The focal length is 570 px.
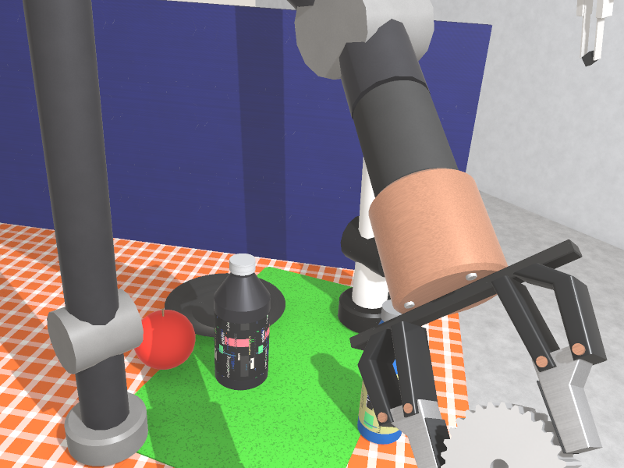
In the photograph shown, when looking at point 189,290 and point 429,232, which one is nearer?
point 429,232

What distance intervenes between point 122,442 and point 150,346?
13.3 centimetres

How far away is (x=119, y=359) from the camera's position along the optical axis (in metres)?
0.564

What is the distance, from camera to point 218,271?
37.95 inches

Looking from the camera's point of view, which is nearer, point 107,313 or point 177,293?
point 107,313

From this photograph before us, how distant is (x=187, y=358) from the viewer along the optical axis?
72.3cm

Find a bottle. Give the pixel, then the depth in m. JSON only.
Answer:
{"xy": [242, 326], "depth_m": 0.659}

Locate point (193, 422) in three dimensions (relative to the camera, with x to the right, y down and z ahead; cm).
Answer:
(-13.3, 21.2, 64.6)

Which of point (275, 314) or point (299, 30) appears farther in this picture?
point (275, 314)

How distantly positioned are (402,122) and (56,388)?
0.575 meters

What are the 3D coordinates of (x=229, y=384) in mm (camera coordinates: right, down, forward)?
(-100, 183, 697)

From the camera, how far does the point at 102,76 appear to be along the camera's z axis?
1.152 m

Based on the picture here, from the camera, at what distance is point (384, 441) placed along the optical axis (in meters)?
0.631

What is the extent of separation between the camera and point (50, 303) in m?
0.848

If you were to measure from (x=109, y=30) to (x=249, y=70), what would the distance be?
285mm

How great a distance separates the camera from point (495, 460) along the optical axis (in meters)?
0.237

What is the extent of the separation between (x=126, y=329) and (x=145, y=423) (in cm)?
12.6

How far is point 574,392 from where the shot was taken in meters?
0.226
